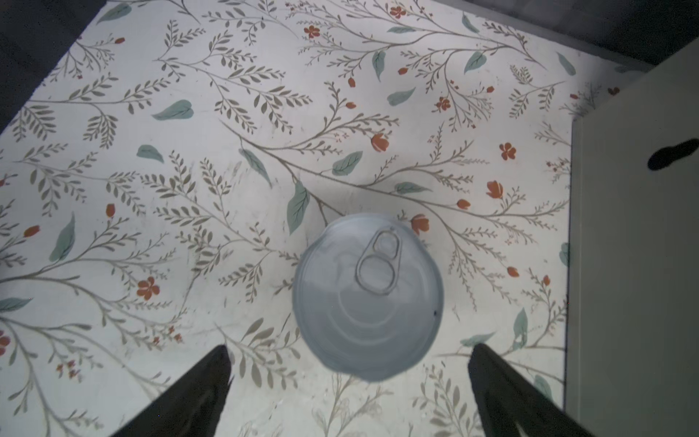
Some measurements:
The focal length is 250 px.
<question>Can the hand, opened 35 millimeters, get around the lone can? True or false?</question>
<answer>false</answer>
